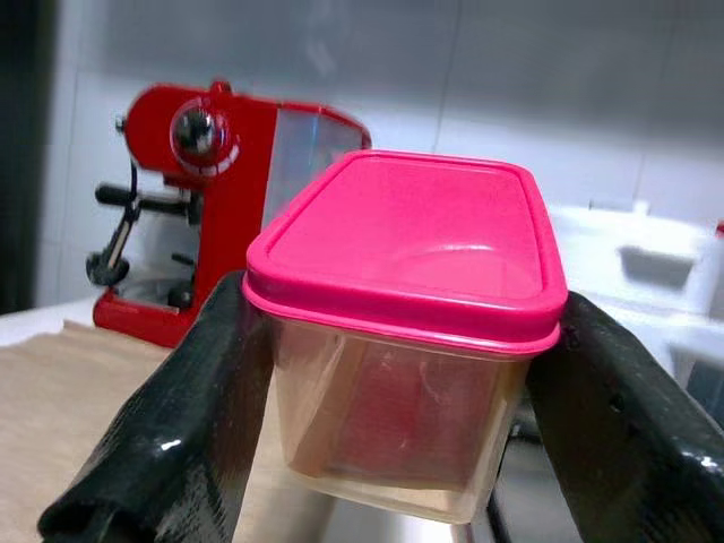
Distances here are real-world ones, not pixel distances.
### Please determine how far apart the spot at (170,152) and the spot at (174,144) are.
1.0cm

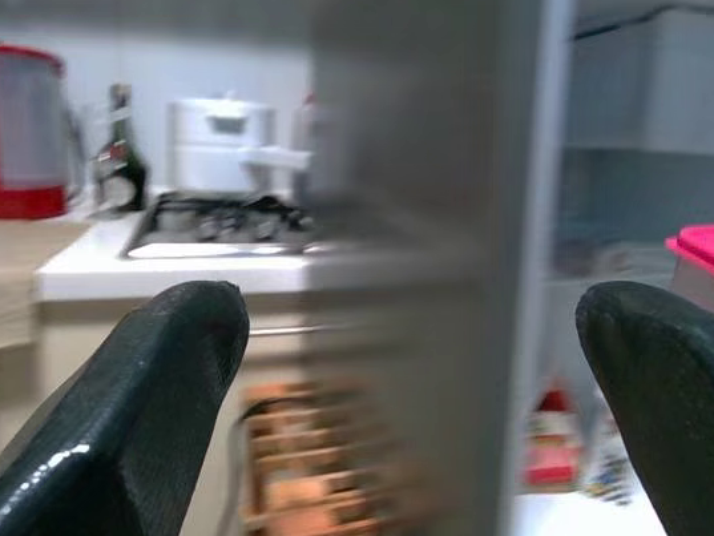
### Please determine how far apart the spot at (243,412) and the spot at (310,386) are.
9.9cm

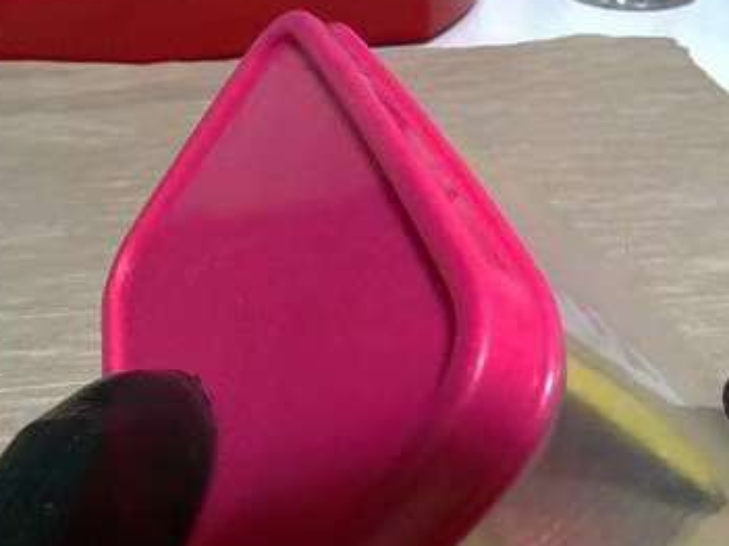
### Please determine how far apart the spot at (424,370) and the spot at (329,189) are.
3.7cm

